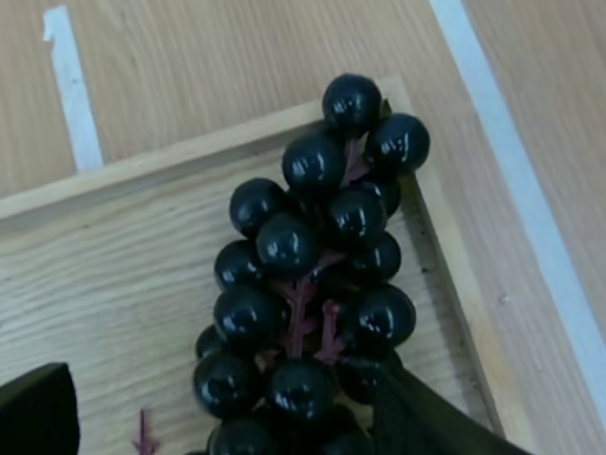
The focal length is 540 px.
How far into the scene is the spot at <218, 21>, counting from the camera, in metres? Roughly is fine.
0.23 metres

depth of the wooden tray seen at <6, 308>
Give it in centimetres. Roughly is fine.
21 centimetres

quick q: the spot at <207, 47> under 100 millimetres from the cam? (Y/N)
N

